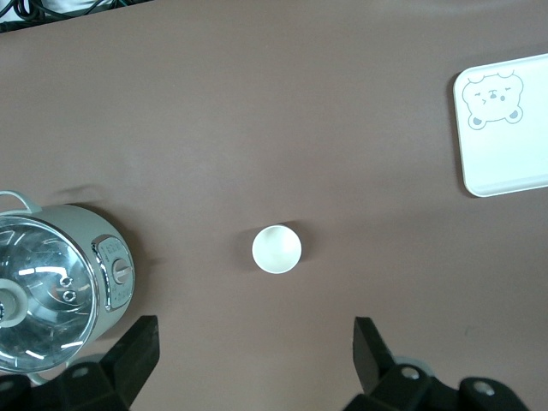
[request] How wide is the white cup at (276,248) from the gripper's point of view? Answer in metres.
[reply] 0.084m
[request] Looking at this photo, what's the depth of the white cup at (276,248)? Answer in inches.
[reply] 23.3in
